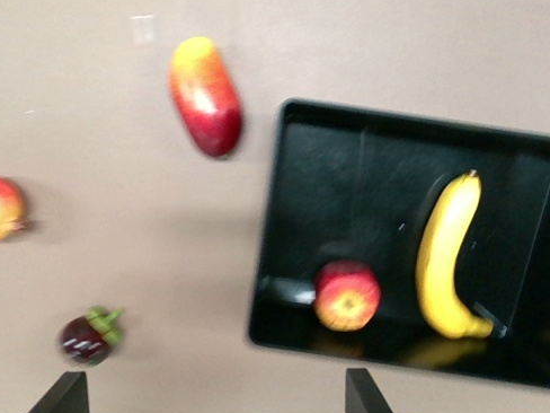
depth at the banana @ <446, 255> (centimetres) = 48.3
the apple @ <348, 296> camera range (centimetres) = 46.0
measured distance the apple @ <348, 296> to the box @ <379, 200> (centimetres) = 11.8
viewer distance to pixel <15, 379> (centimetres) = 54.6
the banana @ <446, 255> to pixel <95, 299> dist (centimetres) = 41.5
